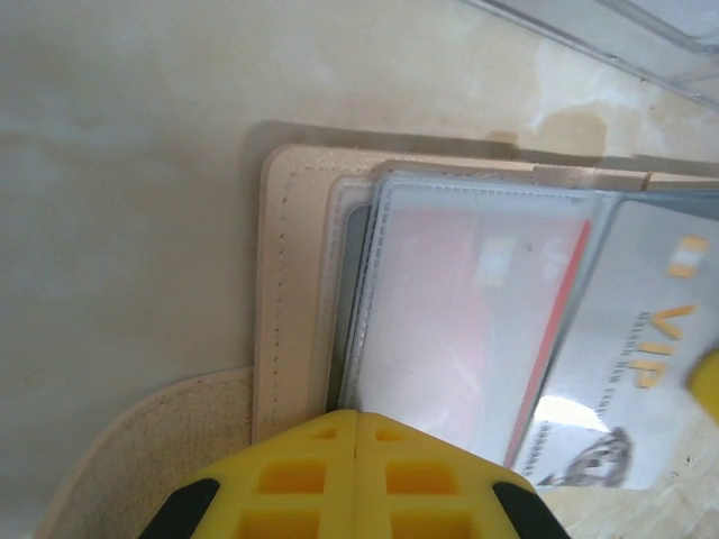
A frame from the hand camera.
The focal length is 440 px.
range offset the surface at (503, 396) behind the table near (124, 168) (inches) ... 1.9
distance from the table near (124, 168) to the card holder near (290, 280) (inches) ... 1.3
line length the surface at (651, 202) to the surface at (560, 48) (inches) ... 1.8
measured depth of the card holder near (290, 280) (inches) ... 3.2
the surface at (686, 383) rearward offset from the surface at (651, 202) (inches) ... 0.9
